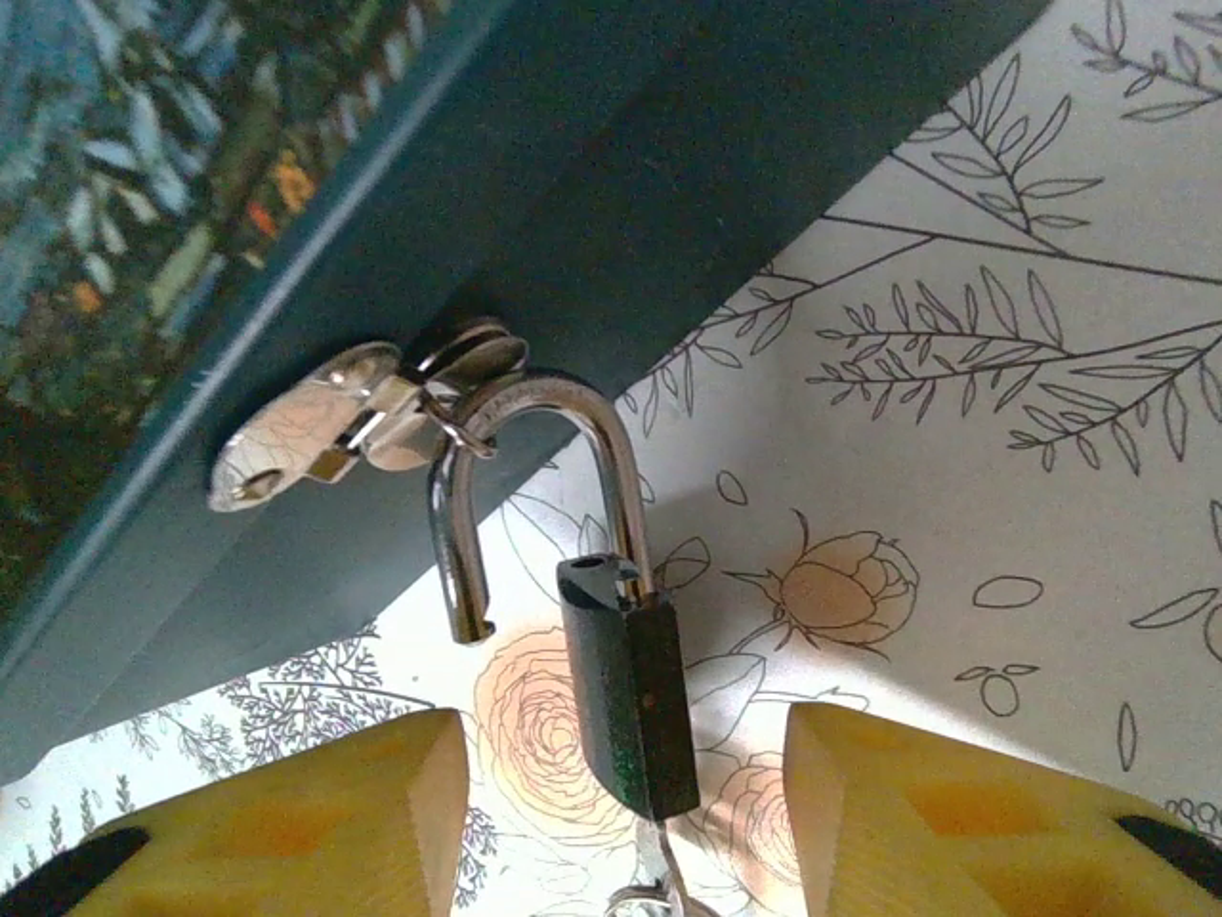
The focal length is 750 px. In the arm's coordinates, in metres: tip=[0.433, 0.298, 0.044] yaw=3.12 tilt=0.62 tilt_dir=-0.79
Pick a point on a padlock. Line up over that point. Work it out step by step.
Padlock: at (632, 698)
Where the gripper would land: (629, 739)
Error right in the picture ≈ 0.001 m
Error up in the picture ≈ 0.006 m
Picture right, in the arm's axes = (cos(yaw), sin(yaw)) = (cos(3.12), sin(3.12)) = (-1.000, 0.022)
Picture up, in the arm's axes = (-sin(yaw), cos(yaw)) = (-0.022, -1.000)
Move = error right × picture right + error up × picture up = 0.001 × (-1.000, 0.022) + 0.006 × (-0.022, -1.000) = (-0.001, -0.006) m
Goal = tip + move = (0.433, 0.298) + (-0.001, -0.006) = (0.432, 0.292) m
Length of the move = √((-0.001)² + (-0.006)²) = 0.006 m
Lined up before moving (within 0.02 m)? 0.006 < 0.02, so yes
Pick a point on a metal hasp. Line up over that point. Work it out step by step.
Metal hasp: at (316, 449)
Where the gripper would land: (629, 739)
Error right in the picture ≈ -0.011 m
Error up in the picture ≈ 0.037 m
Picture right, in the arm's axes = (cos(yaw), sin(yaw)) = (cos(3.12), sin(3.12)) = (-1.000, 0.022)
Picture up, in the arm's axes = (-sin(yaw), cos(yaw)) = (-0.022, -1.000)
Move = error right × picture right + error up × picture up = -0.011 × (-1.000, 0.022) + 0.037 × (-0.022, -1.000) = (0.010, -0.037) m
Goal = tip + move = (0.433, 0.298) + (0.010, -0.037) = (0.443, 0.261) m
Length of the move = √(0.010² + (-0.037)²) = 0.038 m
Lined up before moving (within 0.02 m)? 0.038 ≥ 0.02, so no
